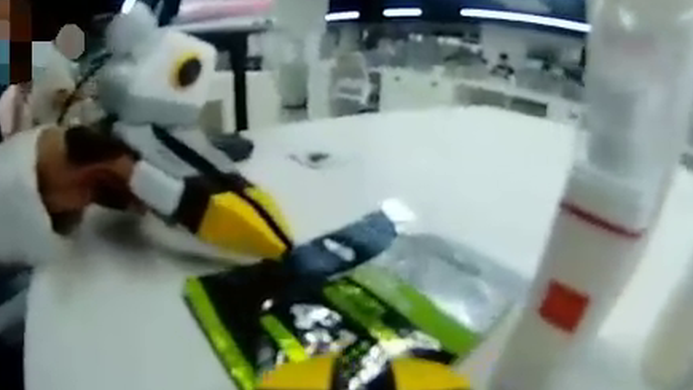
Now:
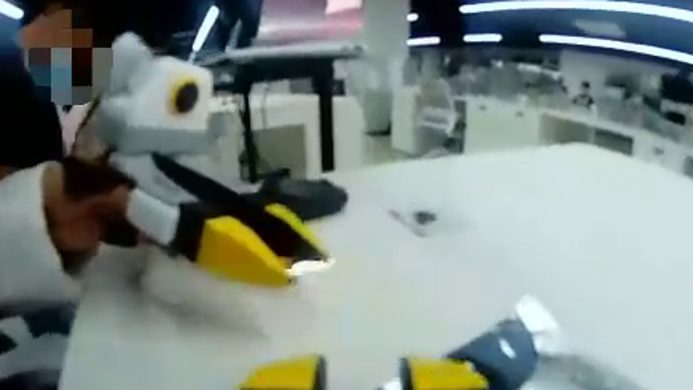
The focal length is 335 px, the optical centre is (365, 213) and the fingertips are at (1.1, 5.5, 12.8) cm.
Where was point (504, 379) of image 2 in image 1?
[367, 248]
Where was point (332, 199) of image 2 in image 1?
[241, 149]
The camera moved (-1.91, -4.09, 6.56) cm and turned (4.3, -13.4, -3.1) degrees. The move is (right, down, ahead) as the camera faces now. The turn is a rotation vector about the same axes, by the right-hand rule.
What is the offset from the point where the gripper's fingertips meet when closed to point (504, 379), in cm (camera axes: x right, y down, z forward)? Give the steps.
Same point in image 1: (367, 248)
Lens distortion: too large to triangulate
Depth by eye ≈ 13.6 cm
Right of the camera ≈ 6.7 cm
Down from the camera ≈ 8.0 cm
Offset = (right, down, depth) - fingertips = (6.7, 8.0, 13.6) - (1.1, 5.5, 12.8) = (5.6, 2.5, 0.8) cm
Between the fingers? no
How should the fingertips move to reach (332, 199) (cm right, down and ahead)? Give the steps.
Same point in image 1: (241, 149)
Lens distortion: too large to triangulate
Depth by eye ≈ 32.4 cm
Right of the camera = (x - centre x) * depth / focal length = (332 - 365) * 32.4 / 335 = -3.2 cm
Down from the camera = (y - centre y) * depth / focal length = (199 - 213) * 32.4 / 335 = -1.4 cm
Offset = (right, down, depth) - fingertips = (-3.2, -1.4, 32.4) - (1.1, 5.5, 12.8) = (-4.3, -6.9, 19.6) cm
Between the fingers? no
